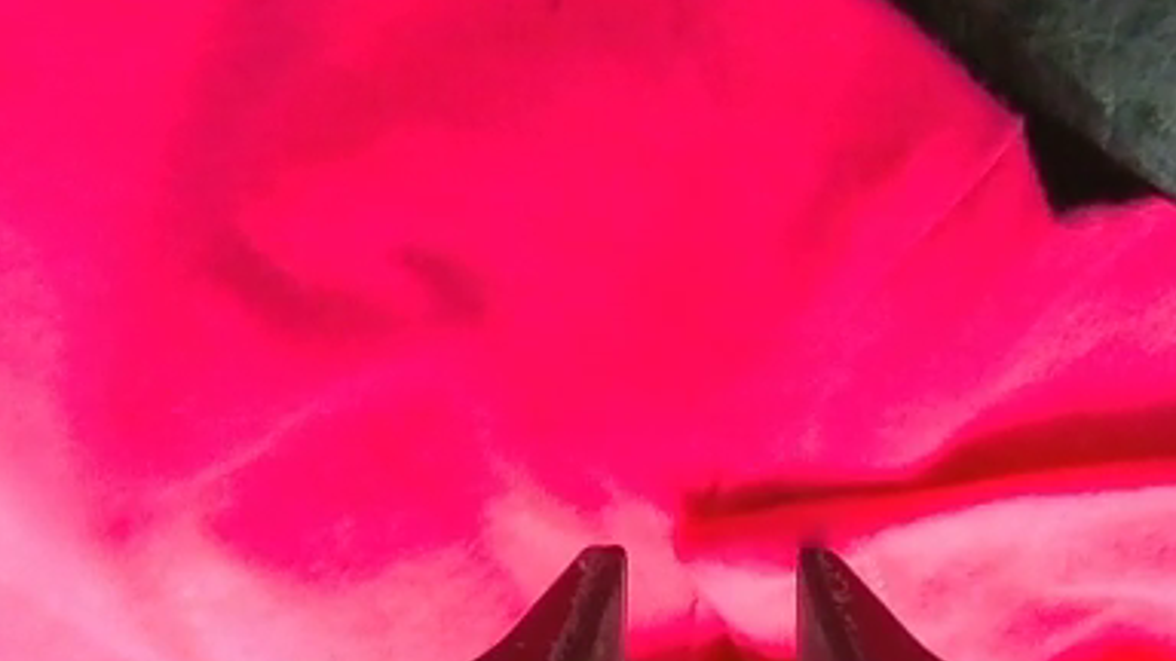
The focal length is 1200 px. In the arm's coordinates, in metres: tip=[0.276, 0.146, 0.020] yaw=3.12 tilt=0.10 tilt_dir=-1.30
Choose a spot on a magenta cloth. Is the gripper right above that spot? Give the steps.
Magenta cloth: pixel (313, 197)
Spot straight below the gripper: (709, 557)
Gap right in the picture ≈ -0.035 m
Gap up in the picture ≈ 0.056 m
Picture right, in the arm's axes = (cos(yaw), sin(yaw)) = (cos(3.12), sin(3.12)) = (-1.000, 0.022)
Picture up, in the arm's axes = (-sin(yaw), cos(yaw)) = (-0.022, -1.000)
Move = gap right × picture right + gap up × picture up = -0.035 × (-1.000, 0.022) + 0.056 × (-0.022, -1.000) = (0.034, -0.057) m
Target = tip + move = (0.276, 0.146) + (0.034, -0.057) = (0.310, 0.089) m
Distance to move = √(0.034² + (-0.057)²) = 0.066 m
Lined up (within 0.02 m)? 0.066 ≥ 0.02, so no
